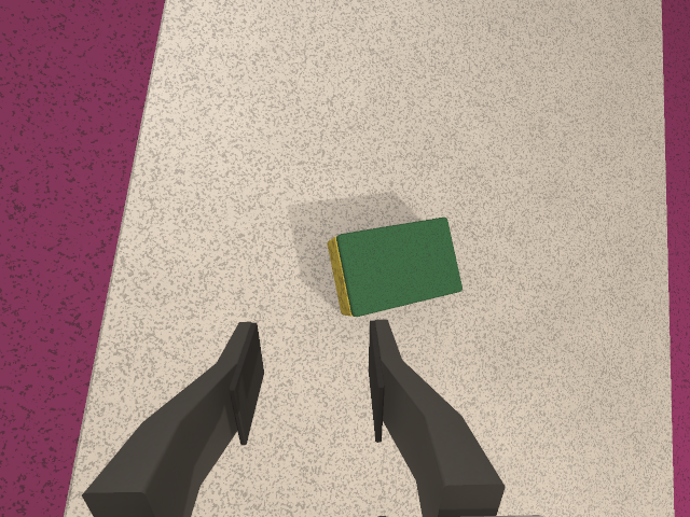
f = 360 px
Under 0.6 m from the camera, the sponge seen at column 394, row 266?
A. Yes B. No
A

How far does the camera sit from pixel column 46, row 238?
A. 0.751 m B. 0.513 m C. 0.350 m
A

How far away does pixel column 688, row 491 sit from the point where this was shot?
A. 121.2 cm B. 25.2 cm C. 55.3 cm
A

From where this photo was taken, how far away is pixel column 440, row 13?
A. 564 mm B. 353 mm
B

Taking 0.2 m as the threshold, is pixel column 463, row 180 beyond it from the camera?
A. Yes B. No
A

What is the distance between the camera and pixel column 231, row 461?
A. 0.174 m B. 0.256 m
B

